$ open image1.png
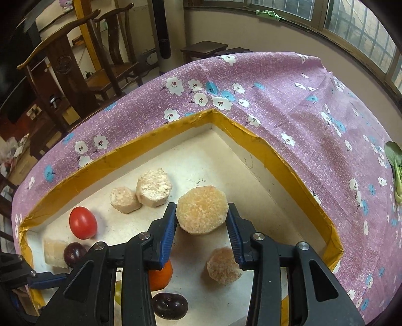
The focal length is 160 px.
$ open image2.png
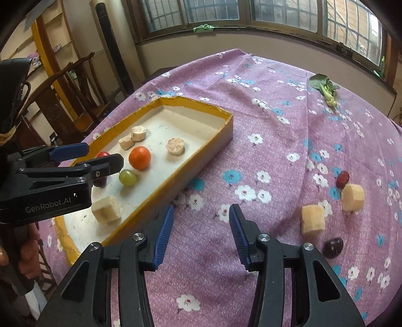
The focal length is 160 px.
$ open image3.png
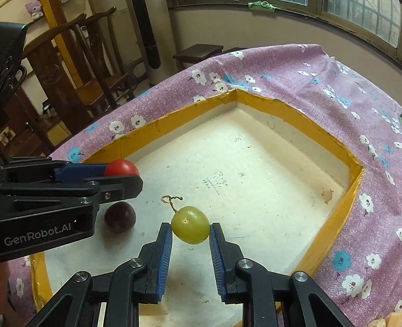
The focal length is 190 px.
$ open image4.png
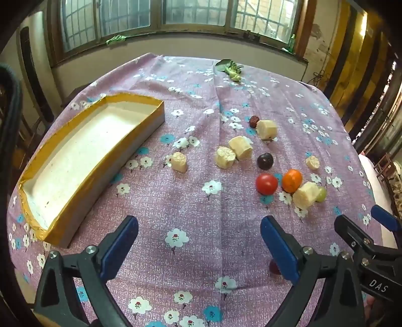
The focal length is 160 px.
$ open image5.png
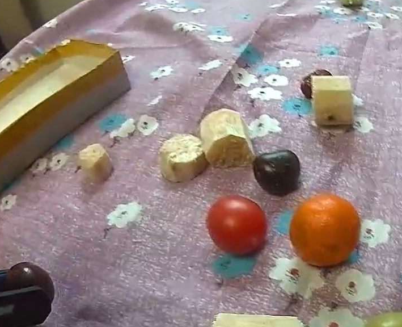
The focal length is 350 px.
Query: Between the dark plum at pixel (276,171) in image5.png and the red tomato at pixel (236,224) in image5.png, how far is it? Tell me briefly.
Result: About 4.4 cm apart.
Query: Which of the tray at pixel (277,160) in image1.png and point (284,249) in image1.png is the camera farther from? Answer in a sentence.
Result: The tray at pixel (277,160) in image1.png is the farther one.
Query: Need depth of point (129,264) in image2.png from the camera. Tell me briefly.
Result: Looks like 5.4 cm.
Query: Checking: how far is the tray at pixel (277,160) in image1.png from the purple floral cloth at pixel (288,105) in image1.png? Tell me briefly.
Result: Looks like 15.2 cm.
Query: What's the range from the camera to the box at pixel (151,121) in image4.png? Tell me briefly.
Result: Estimated at 23.8 cm.
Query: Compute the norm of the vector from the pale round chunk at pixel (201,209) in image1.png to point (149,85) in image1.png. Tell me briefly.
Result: Roughly 16.2 cm in a straight line.
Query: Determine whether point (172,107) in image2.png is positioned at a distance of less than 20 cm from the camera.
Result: no
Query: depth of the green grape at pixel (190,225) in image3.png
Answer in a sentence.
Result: It's roughly 10.9 cm from the lens.
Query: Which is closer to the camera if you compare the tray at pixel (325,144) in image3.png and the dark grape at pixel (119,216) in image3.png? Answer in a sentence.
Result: The dark grape is closer to the camera.
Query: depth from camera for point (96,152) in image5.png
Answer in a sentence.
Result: It's roughly 25.0 cm from the lens.
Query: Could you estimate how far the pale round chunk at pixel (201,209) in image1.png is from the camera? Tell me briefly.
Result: Roughly 10.3 cm.
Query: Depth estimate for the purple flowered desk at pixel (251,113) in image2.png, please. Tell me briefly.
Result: Maybe 27.3 cm.
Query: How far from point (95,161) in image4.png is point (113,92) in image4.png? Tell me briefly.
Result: About 27.1 cm.
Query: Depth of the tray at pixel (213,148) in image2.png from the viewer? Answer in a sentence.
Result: It's about 20.3 cm away.
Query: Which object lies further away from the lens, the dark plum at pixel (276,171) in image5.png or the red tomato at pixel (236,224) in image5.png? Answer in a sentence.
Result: That would be the dark plum.
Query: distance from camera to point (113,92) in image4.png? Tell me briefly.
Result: 36.0 cm.
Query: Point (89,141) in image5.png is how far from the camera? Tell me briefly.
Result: Close to 29.4 cm.
